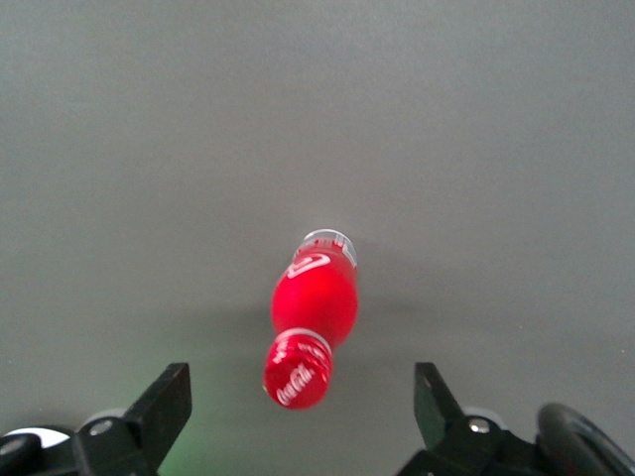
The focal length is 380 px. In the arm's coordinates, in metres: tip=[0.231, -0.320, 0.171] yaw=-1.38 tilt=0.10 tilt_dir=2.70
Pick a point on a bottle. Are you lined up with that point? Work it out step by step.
Bottle: pixel (314, 302)
Going straight down, the gripper lands at: (300, 356)
Offset right in the picture ≈ 0.002 m
Offset up in the picture ≈ 0.005 m
Picture right, in the arm's axes = (cos(yaw), sin(yaw)) = (cos(-1.38), sin(-1.38)) = (0.190, -0.982)
Picture up, in the arm's axes = (-sin(yaw), cos(yaw)) = (0.982, 0.190)
Move = offset right × picture right + offset up × picture up = 0.002 × (0.190, -0.982) + 0.005 × (0.982, 0.190) = (0.005, -0.001) m
Goal = tip + move = (0.231, -0.320) + (0.005, -0.001) = (0.236, -0.321) m
Distance to move = √(0.005² + (-0.001)²) = 0.005 m
Lined up (within 0.02 m)? 0.005 < 0.02, so yes
